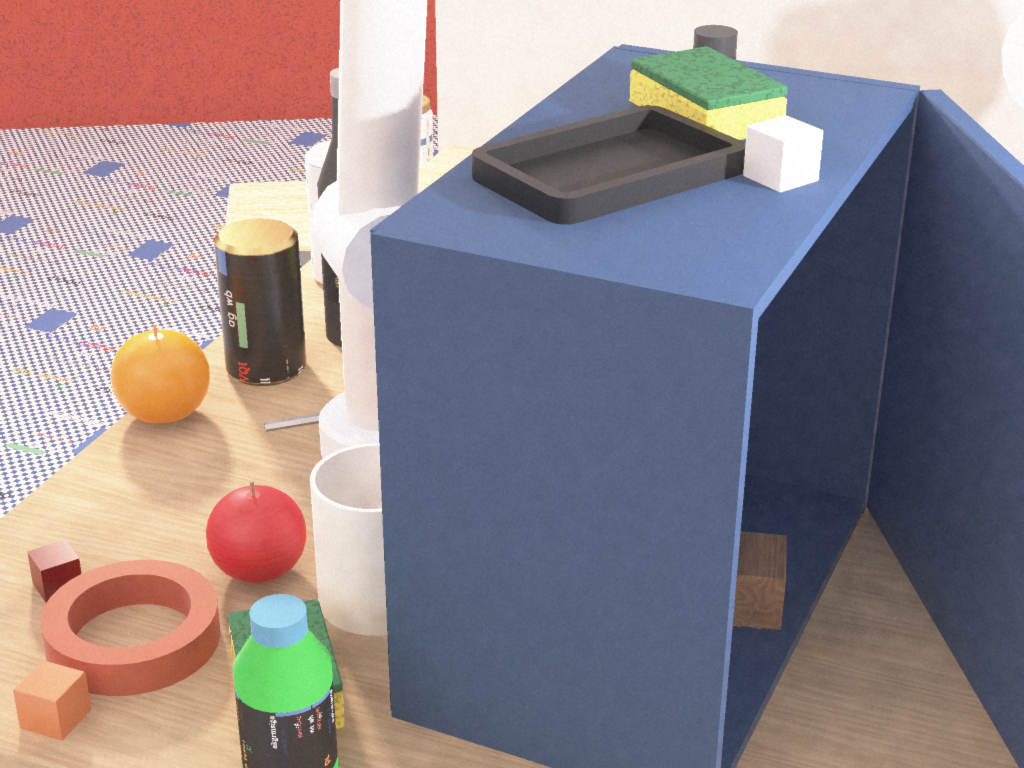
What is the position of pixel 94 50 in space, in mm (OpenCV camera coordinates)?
(-1092, -872, 4324)

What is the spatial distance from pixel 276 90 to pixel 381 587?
355.9 centimetres

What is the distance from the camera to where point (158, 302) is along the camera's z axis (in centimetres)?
349.6

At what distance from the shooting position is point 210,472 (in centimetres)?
122.1

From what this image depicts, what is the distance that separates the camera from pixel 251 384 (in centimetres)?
133.3

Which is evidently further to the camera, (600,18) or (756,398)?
(600,18)

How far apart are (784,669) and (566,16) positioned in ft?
2.86

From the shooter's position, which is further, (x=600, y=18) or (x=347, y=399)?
(x=600, y=18)

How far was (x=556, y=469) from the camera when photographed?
0.85 meters

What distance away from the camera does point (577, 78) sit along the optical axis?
1.04m

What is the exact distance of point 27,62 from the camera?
14.174ft

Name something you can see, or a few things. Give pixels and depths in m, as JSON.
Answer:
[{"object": "block", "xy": [760, 581], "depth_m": 1.024}, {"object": "can", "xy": [261, 301], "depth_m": 1.294}]

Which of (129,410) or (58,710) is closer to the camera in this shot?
(58,710)

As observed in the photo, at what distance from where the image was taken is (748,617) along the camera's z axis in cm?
103.8

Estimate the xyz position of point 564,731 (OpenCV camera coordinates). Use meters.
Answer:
(0.029, 0.195, 0.928)

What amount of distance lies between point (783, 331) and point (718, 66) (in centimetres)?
23.0

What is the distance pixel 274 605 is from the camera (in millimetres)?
885

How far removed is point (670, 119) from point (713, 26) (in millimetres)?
233
